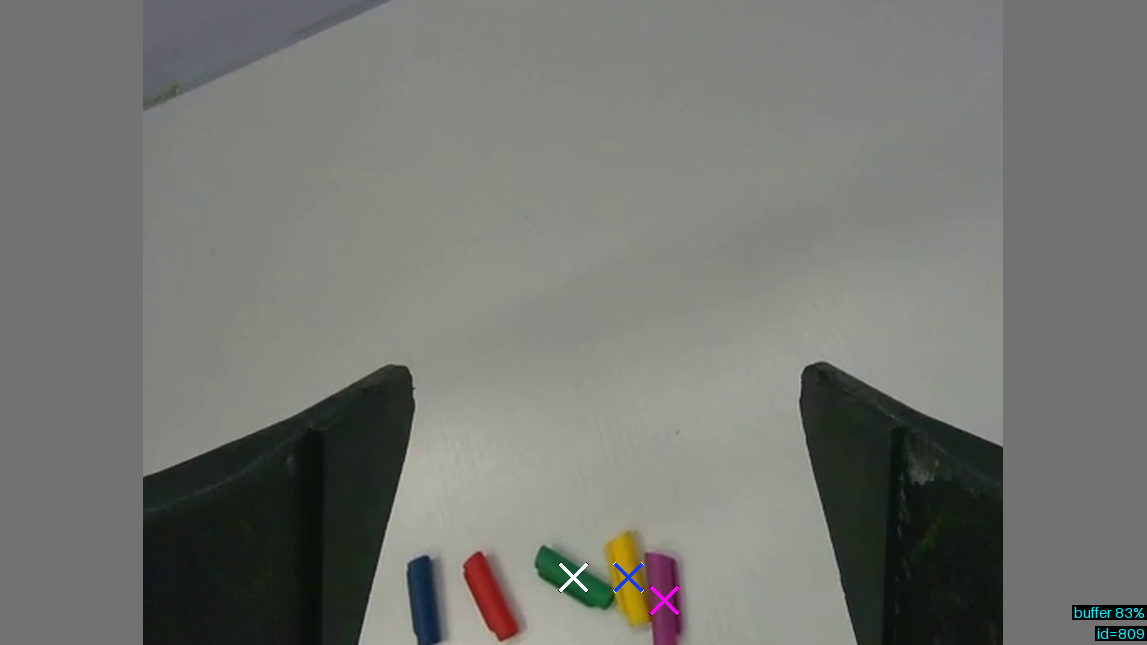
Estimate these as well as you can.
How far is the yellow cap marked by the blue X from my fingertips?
0.190 m
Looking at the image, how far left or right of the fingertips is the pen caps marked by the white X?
Left: 0.016 m
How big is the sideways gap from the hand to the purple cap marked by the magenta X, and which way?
Right: 0.026 m
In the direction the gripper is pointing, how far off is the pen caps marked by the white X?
0.014 m
